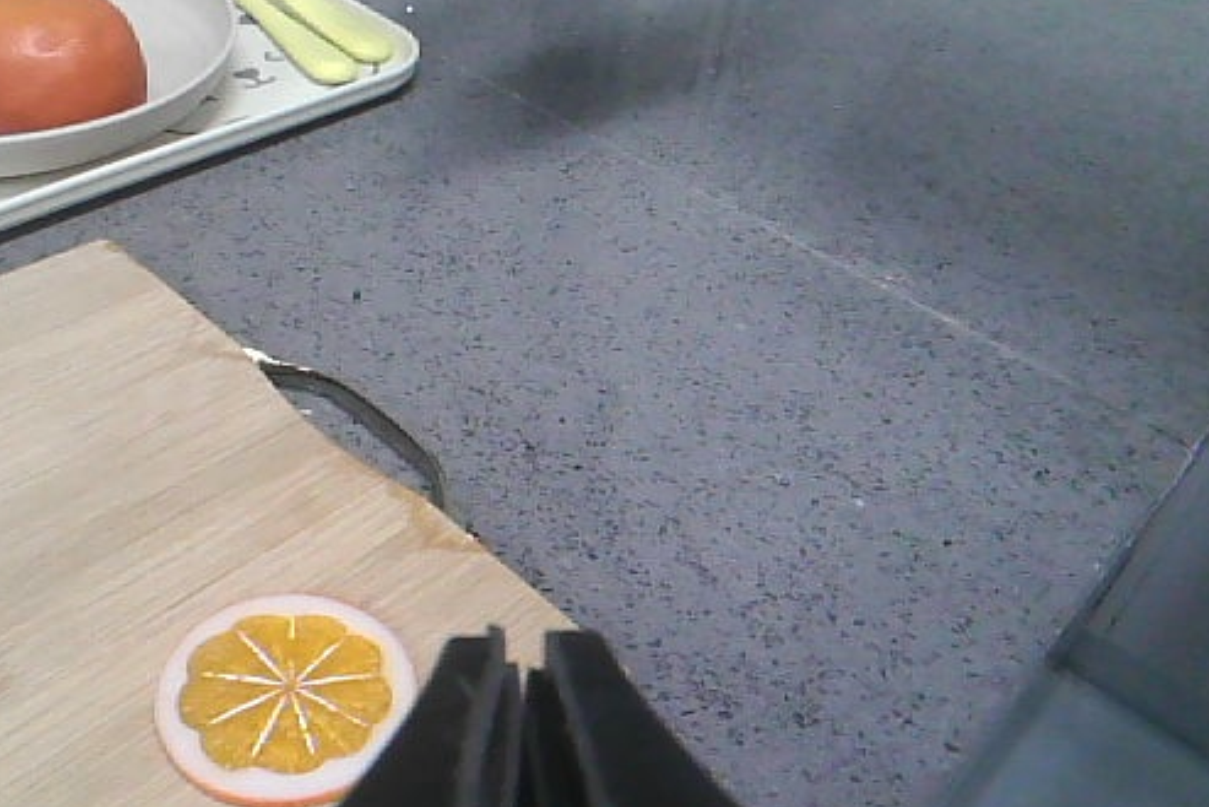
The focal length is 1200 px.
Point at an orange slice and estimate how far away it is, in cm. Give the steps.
Position in the image: (288, 690)
Edges: (212, 792), (344, 607)
Apparent span = √((344 − 212)² + (792 − 607)²) = 227 px
True span ≈ 5.5 cm
Distance = focal length × true span / apparent span = 1200 × 5.5 / 227 = 29.1 cm
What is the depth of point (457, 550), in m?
0.32
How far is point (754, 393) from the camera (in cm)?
40.4
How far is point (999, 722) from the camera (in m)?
0.32
